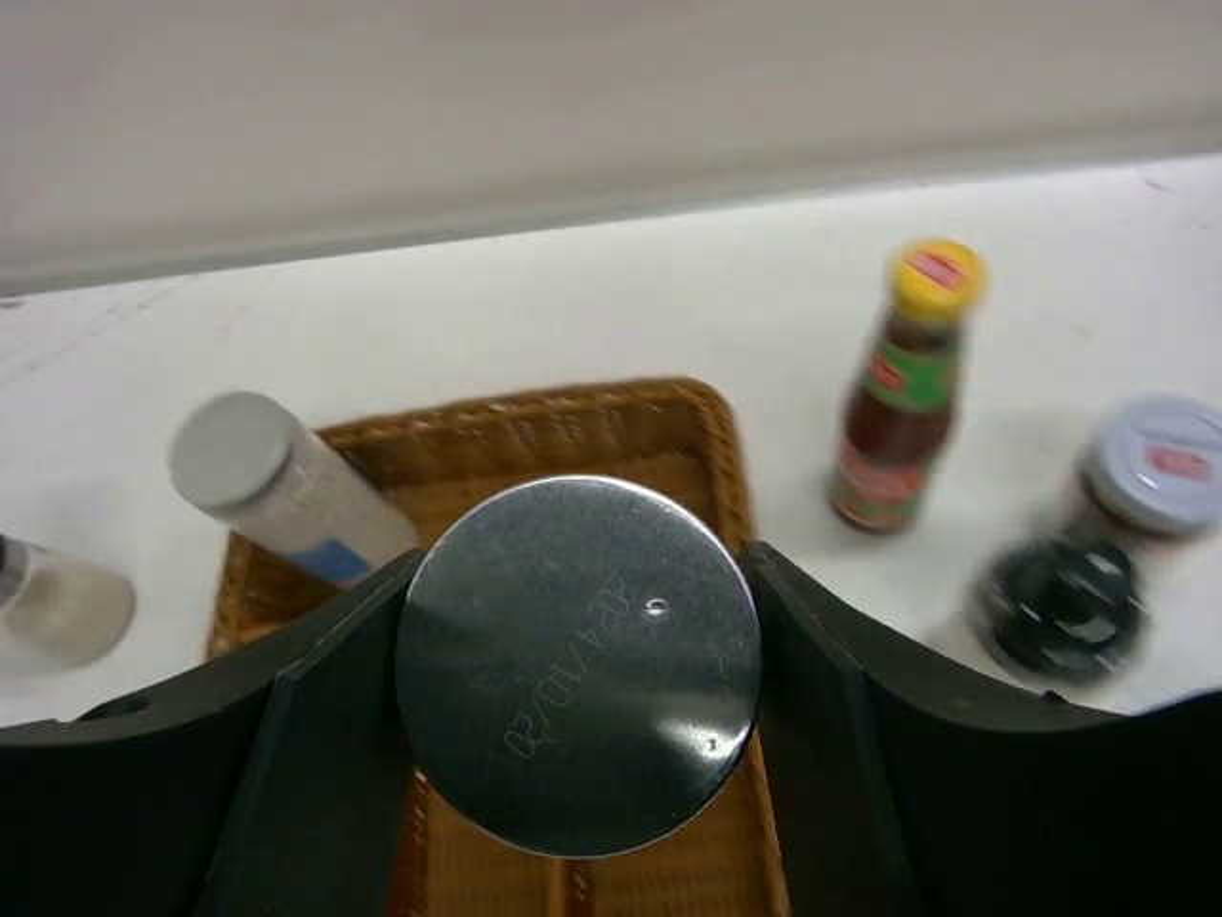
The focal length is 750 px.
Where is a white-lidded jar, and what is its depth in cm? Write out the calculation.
Position in the image: (249, 463)
Edges: (257, 543), (327, 445)
Size in pixels = √((327 - 257)² + (543 - 445)²) = 120 px
Physical size ≈ 5.6 cm
Depth = focal length × physical size / size in pixels = 750 × 5.6 / 120 = 35.0 cm
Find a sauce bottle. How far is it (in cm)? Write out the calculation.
Position in the image: (902, 405)
Edges: (863, 371), (954, 401)
Size in pixels = √((954 - 863)² + (401 - 371)²) = 96 px
Physical size ≈ 3.9 cm
Depth = focal length × physical size / size in pixels = 750 × 3.9 / 96 = 30.5 cm
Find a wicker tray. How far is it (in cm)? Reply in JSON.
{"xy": [659, 434], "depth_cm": 44.8}
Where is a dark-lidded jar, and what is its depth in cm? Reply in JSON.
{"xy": [1062, 610], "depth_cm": 27.2}
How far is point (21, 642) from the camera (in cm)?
44.3
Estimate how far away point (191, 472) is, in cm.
33.0
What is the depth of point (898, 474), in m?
0.36
